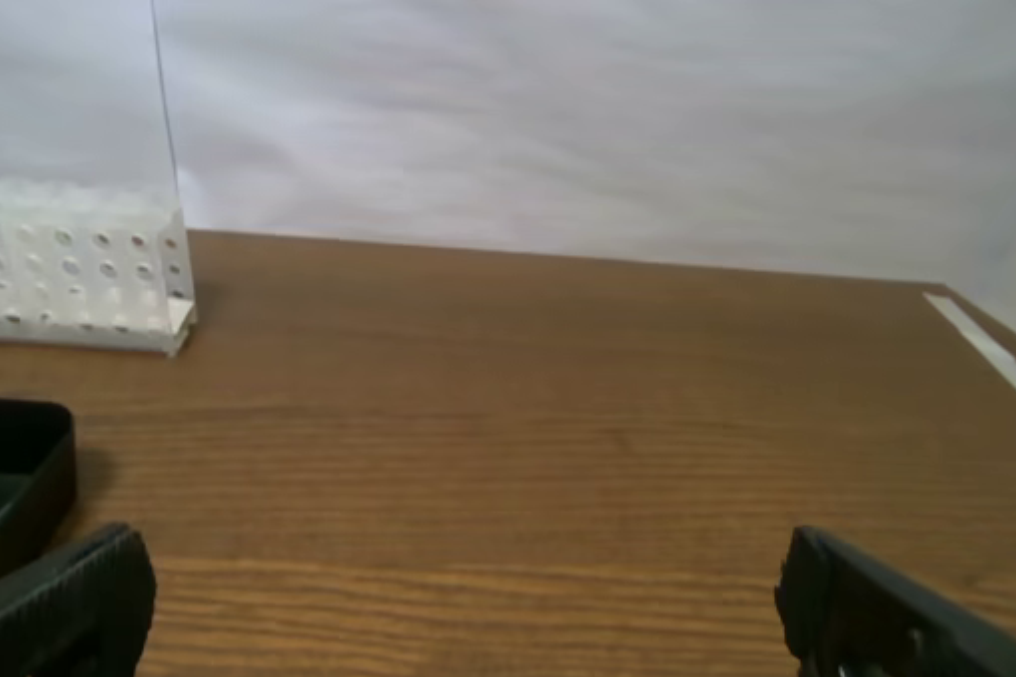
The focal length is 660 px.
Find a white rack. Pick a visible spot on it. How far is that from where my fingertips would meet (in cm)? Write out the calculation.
Where the fingertips would meet: at (466, 566), depth ~ 9.9 cm
White rack: at (8, 260), depth ~ 40.1 cm
Forward = object depth - fingertip depth = 40.1 - 9.9 = 30.2 cm
Right of the fingertips ~ -28.2 cm
Down from the fingertips ~ -9.6 cm
Straight-line distance = sqrt(forward**2 + right**2 + down**2) = sqrt(30.2**2 + (-28.2)**2 + (-9.6)**2) = 42.4 cm
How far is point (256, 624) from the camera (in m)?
0.277
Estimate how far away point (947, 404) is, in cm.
49.1
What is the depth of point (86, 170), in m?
0.571
